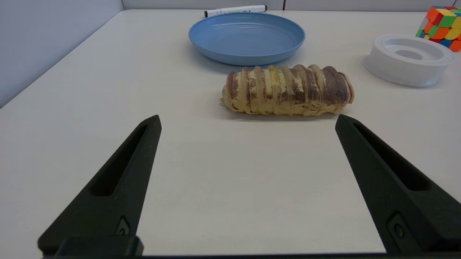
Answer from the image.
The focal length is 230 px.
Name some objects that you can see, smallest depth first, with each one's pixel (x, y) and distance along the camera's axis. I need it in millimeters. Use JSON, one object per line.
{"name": "brown striped roll", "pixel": [312, 90], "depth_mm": 253}
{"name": "colorful puzzle cube", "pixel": [441, 25], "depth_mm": 384}
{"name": "blue plate", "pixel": [241, 39], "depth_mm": 437}
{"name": "white marker", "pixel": [217, 12], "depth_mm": 551}

